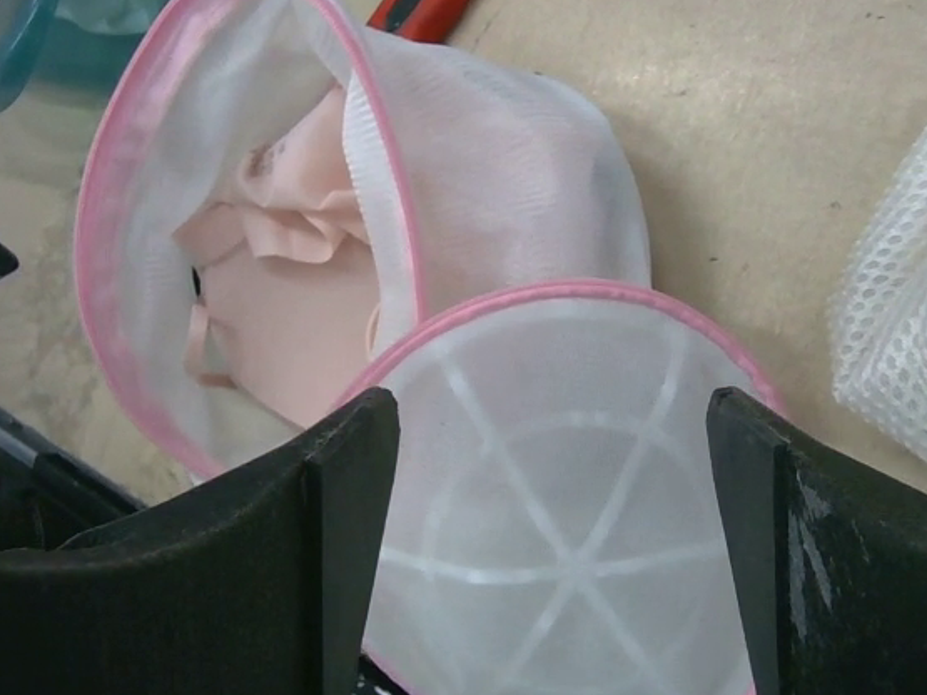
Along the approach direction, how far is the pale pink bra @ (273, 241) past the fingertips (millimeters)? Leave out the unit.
95
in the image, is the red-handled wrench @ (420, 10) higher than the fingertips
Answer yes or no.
yes
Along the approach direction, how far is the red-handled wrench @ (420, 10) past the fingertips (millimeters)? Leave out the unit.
223
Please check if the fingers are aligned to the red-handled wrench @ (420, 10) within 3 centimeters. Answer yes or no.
no
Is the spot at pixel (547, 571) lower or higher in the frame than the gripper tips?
lower
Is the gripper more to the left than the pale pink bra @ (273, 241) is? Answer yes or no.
no
